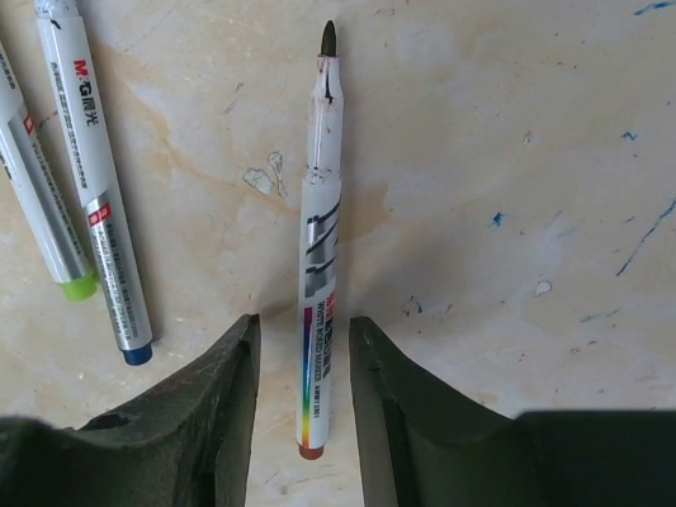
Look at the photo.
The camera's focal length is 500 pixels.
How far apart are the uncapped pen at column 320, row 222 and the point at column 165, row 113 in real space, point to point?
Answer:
Approximately 0.048 meters
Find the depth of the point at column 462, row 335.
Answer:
Approximately 0.152 meters
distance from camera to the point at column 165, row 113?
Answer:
Approximately 0.124 meters
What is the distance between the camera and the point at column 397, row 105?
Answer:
Approximately 0.120 meters
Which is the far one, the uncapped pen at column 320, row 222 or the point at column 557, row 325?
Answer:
The point at column 557, row 325
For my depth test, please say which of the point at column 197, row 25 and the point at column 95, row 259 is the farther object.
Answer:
The point at column 95, row 259
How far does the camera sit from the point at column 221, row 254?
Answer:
Approximately 0.143 meters
